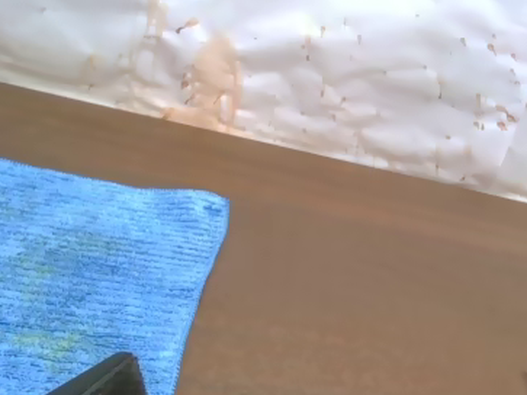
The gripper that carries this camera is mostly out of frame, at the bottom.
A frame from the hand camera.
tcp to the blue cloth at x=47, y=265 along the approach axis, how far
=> 191 mm
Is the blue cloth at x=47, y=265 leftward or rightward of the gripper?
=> left
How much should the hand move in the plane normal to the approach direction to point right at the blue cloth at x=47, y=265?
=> 215 mm left / 108 mm down
